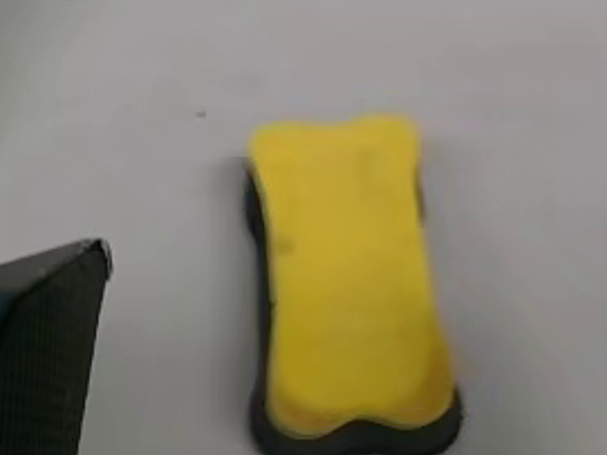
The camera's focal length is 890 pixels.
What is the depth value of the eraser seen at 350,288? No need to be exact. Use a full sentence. Along the camera's viewing axis, the eraser seen at 350,288 is 16 centimetres out.
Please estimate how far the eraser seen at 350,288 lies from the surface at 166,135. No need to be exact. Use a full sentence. A string stretched from the eraser seen at 350,288 to the surface at 166,135 would measure 7 centimetres.
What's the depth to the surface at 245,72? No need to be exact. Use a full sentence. The range from the camera to the surface at 245,72 is 22 centimetres.
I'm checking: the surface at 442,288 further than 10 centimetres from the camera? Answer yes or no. yes
